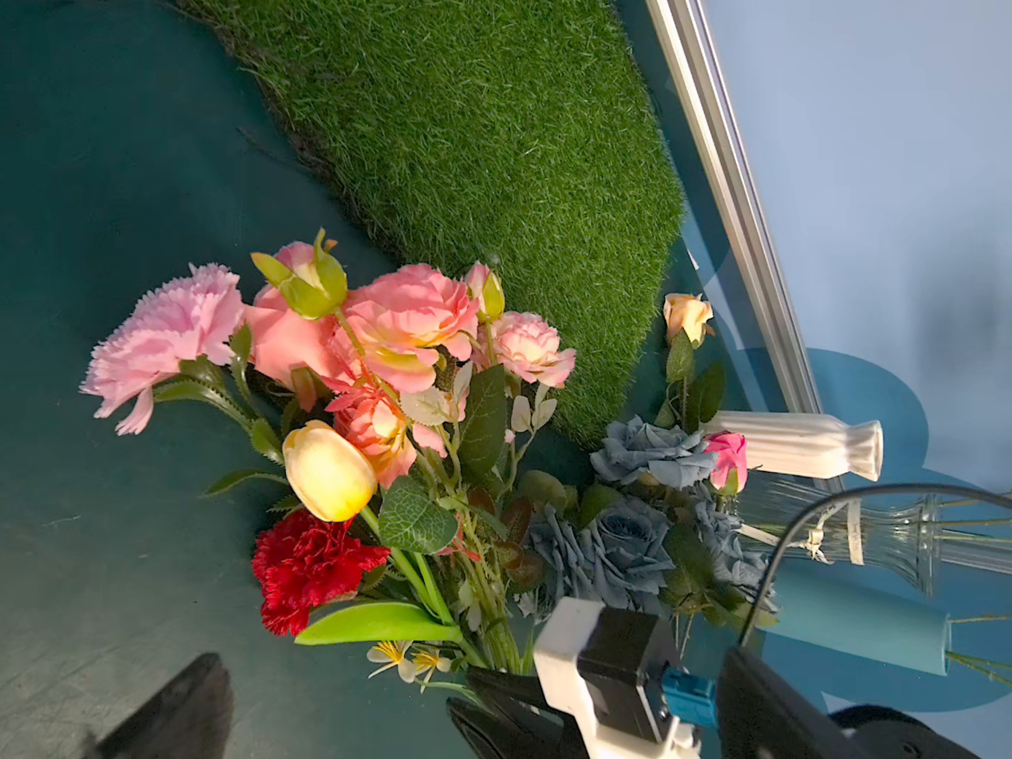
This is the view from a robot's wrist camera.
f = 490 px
the yellow tulip at (x=326, y=471) longest visible dimension (centimetres): 4.3
viewer distance to the red carnation at (x=306, y=565) (centimetres): 22.2
dist the yellow tulip at (x=326, y=471) to the red carnation at (x=306, y=565) (centimetres): 4.9
